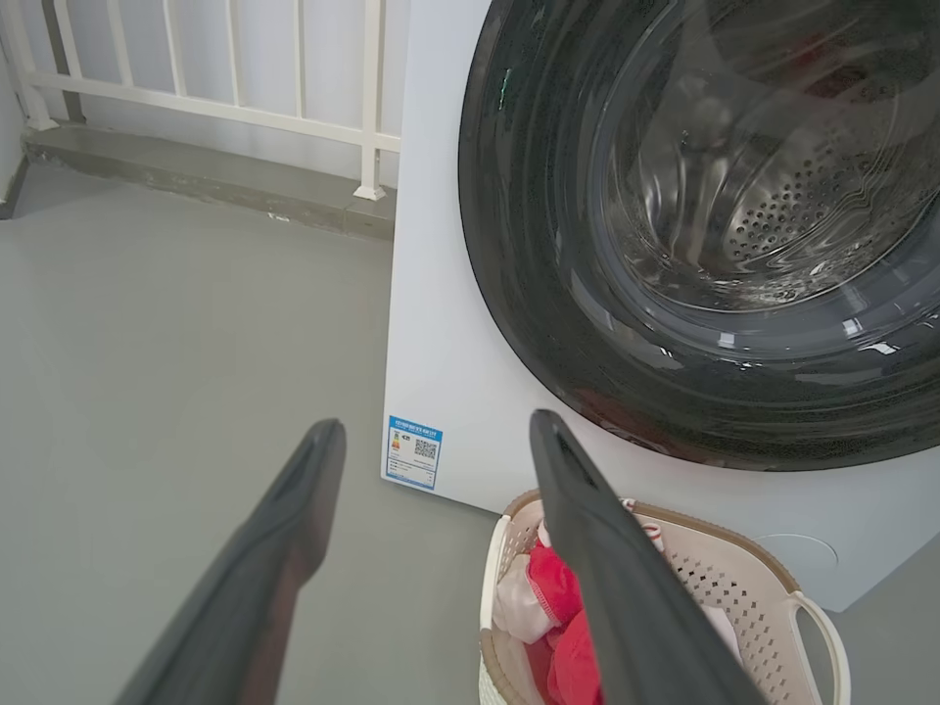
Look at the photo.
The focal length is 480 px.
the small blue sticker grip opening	55 millimetres
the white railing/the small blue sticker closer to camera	the small blue sticker
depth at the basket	439 millimetres
